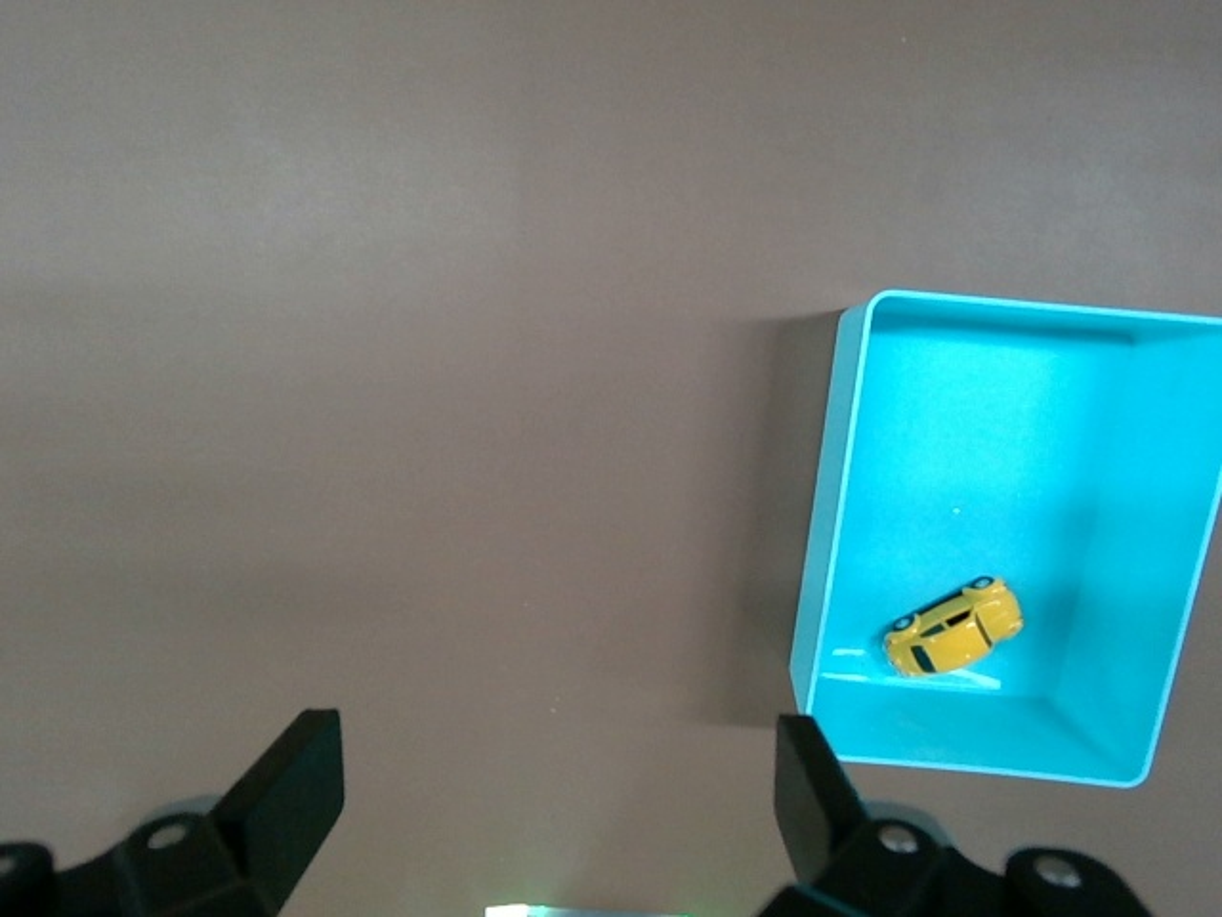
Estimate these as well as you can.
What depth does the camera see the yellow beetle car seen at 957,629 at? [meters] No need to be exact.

~0.56 m

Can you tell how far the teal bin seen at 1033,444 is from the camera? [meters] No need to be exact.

~0.56 m

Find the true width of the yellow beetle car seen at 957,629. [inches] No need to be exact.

~2 in

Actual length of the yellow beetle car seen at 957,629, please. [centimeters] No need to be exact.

~10 cm

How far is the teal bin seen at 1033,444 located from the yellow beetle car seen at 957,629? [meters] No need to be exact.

~0.15 m

